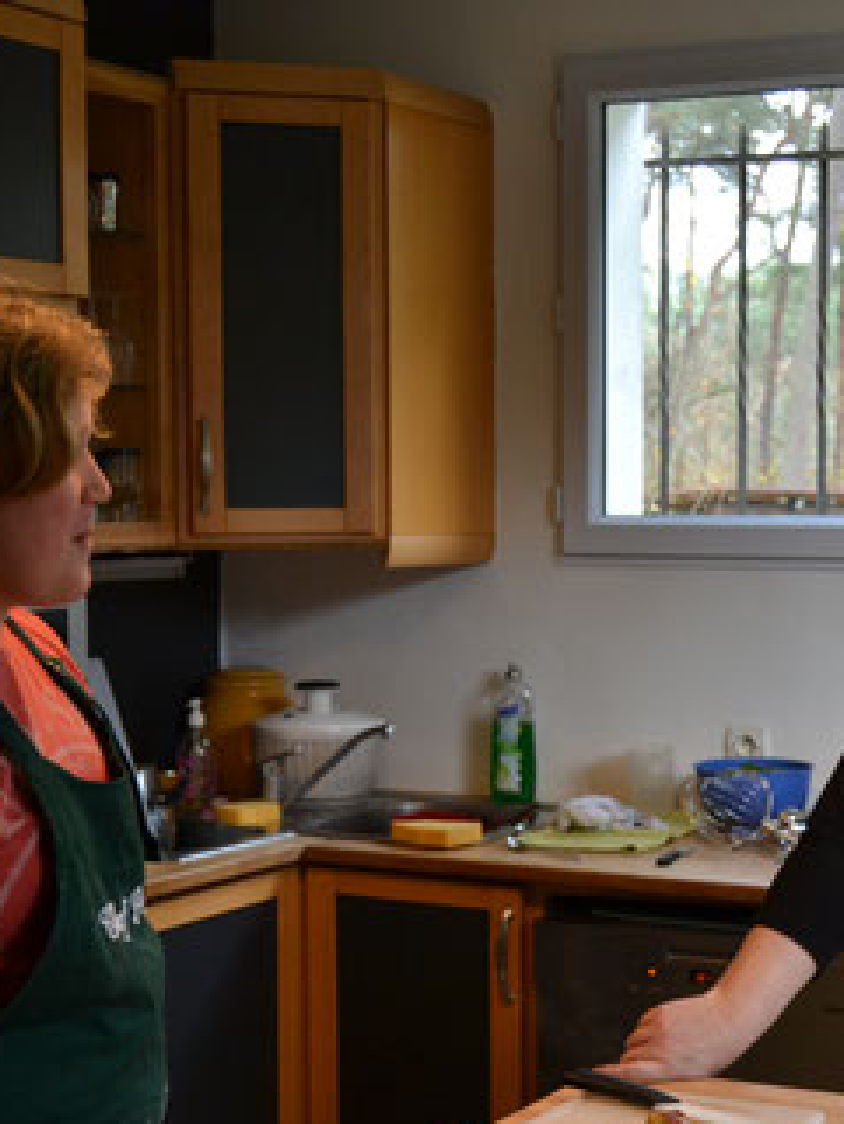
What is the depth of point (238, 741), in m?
4.312
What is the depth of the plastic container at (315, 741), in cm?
412.5
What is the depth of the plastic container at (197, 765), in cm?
407.0
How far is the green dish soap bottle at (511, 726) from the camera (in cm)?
416.8
